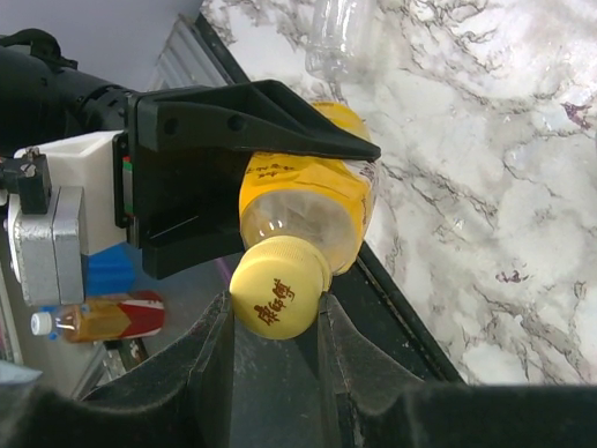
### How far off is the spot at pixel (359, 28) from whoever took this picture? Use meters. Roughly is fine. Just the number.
0.49

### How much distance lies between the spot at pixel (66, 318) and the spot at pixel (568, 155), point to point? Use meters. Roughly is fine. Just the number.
0.63

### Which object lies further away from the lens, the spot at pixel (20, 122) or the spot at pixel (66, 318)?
spot at pixel (66, 318)

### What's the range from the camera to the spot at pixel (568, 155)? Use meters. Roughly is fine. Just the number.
0.35

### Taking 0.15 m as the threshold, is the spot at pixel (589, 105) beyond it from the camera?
yes

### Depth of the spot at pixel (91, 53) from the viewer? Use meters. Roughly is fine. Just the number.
0.70

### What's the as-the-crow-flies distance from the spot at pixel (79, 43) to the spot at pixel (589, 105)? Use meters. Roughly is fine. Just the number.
0.67

